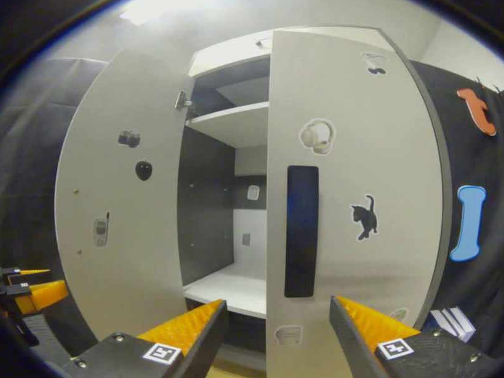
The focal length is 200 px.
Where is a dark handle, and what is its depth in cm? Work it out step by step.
Location: (302, 231)
Opposite edges: (286, 231), (317, 232)
Apparent span = sqrt((317 - 286)^2 + (232 - 231)^2) = 31 px
True span ≈ 3.7 cm
Distance = focal length * true span / apparent span = 200 * 3.7 / 31 = 23.9 cm
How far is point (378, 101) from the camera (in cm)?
21.5
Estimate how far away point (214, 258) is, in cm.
53.0
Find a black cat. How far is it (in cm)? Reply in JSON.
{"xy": [364, 217], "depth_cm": 23.0}
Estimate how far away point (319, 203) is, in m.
0.233
